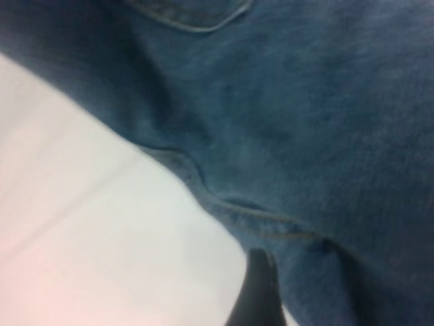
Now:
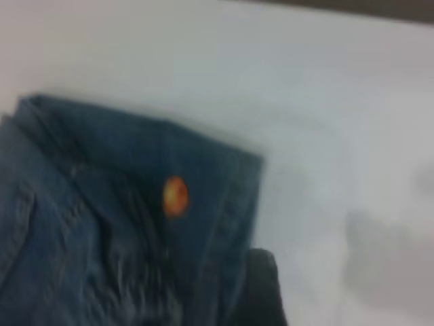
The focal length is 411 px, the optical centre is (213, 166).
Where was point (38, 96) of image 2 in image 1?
out of view
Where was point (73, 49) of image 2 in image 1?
out of view
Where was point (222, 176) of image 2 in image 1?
out of view
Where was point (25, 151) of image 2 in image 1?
out of view
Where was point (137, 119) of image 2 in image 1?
out of view
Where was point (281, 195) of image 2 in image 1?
out of view
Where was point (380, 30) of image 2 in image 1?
out of view
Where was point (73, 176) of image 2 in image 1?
out of view
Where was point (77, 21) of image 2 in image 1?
out of view
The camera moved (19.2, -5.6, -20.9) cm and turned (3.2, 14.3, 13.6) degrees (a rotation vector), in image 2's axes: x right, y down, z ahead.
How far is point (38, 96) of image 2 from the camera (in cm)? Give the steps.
In image 1: out of view, so can't triangulate
Estimated depth ≈ 37.6 cm
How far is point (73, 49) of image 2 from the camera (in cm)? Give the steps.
In image 1: out of view, so can't triangulate
Estimated depth ≈ 39.4 cm
